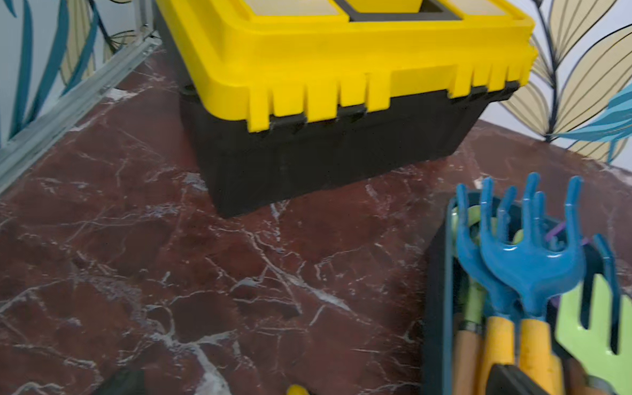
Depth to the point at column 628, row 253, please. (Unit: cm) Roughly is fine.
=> 46
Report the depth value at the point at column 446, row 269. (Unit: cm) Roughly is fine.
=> 30
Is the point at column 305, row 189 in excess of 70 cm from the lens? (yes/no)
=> No
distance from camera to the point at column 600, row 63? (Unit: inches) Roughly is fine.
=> 19
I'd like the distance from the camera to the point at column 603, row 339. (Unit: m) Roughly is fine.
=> 0.28
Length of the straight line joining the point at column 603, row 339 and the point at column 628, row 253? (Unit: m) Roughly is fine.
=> 0.26
